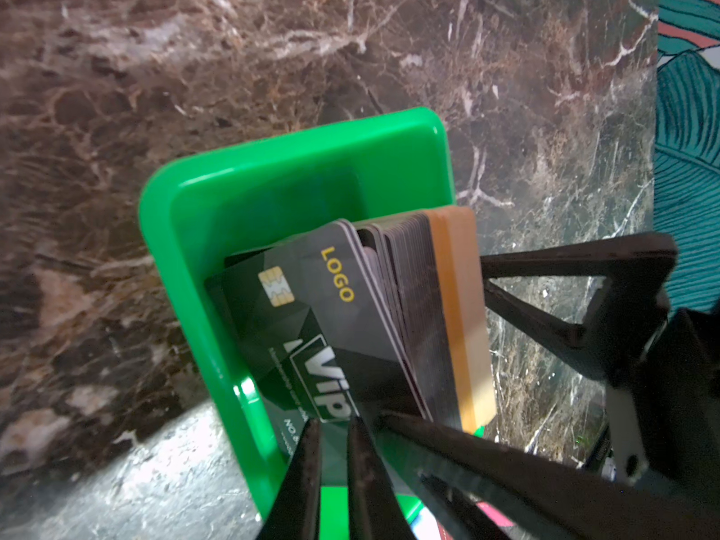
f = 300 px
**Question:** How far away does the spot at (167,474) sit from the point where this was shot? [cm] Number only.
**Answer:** 9.8

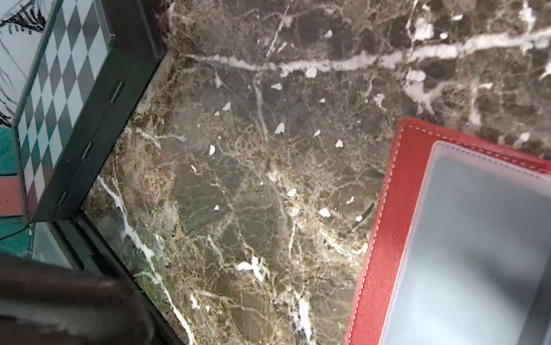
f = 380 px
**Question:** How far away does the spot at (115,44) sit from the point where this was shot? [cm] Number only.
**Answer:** 31.1

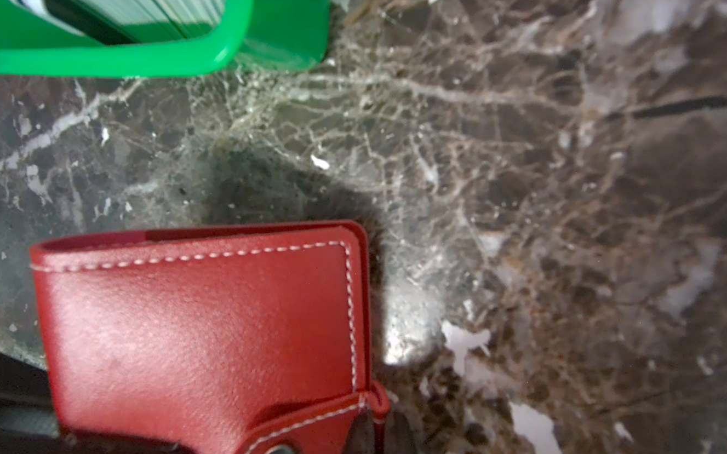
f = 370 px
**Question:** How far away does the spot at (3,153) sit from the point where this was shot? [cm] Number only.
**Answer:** 17.4

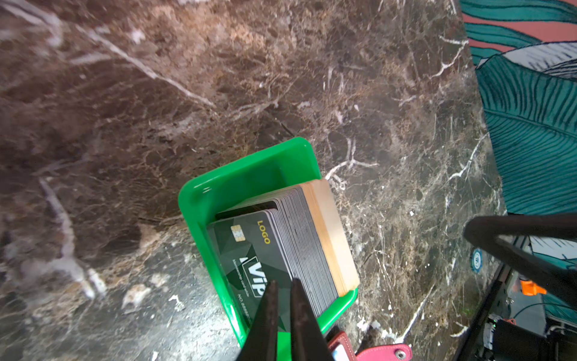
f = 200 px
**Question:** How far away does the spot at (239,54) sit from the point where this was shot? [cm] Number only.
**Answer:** 17.1

